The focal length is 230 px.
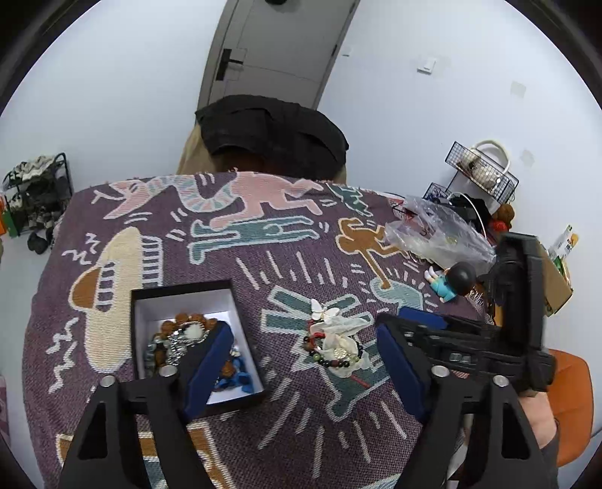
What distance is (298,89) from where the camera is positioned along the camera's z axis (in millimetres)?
1357

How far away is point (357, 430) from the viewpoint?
19.2 cm

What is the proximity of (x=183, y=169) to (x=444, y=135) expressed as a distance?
101.7 cm

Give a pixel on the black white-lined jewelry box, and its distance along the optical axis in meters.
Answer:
(187, 305), 0.211 meters

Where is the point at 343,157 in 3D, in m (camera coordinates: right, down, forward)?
(0.130, -0.335, 0.684)

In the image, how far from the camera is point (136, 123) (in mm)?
1012

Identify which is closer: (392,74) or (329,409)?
(329,409)

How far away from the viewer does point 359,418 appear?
0.204 meters

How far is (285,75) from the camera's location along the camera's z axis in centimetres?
122.9

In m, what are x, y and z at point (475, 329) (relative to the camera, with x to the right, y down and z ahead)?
(0.170, 0.067, 0.176)

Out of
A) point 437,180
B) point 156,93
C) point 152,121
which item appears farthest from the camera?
point 152,121

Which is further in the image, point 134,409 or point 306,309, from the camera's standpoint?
point 306,309

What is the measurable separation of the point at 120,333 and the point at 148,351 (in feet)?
0.201

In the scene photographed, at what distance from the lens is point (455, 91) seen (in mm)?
638

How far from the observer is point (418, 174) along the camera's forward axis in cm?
93.1

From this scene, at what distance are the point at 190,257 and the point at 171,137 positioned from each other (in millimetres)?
1465

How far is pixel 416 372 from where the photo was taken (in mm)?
72

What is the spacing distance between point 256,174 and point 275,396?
1.329ft
